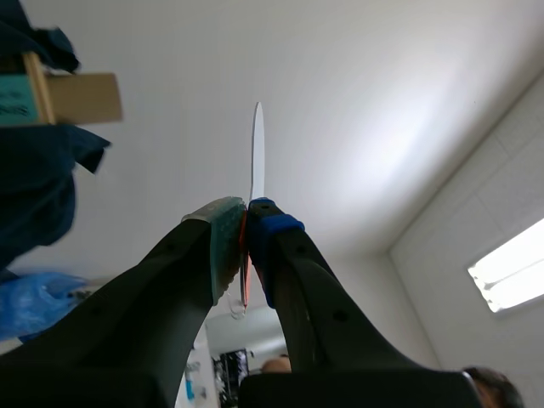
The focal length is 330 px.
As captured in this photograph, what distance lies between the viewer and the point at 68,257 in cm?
155.5

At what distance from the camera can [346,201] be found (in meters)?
1.736

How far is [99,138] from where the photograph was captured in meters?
0.572

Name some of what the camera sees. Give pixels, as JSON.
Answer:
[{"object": "thin pale plastic strip", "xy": [257, 144]}]

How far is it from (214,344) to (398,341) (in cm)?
132.3

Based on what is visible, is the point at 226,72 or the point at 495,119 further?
the point at 495,119

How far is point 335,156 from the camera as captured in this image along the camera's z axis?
55.10 inches

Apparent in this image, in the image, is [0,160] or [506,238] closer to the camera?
[0,160]

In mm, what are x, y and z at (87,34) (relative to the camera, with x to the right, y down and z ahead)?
(-447, -394, 771)

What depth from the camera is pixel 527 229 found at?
4.701 ft

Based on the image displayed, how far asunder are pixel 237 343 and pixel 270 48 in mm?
2347

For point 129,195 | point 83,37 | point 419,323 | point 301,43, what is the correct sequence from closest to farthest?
point 83,37, point 301,43, point 129,195, point 419,323

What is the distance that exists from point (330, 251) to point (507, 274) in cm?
101.5

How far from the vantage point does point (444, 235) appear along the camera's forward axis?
192.8cm

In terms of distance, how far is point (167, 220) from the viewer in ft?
4.973

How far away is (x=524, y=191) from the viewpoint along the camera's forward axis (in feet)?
4.633

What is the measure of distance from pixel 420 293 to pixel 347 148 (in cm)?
141.3

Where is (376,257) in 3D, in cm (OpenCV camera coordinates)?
(75.2, 42.2, 253.0)
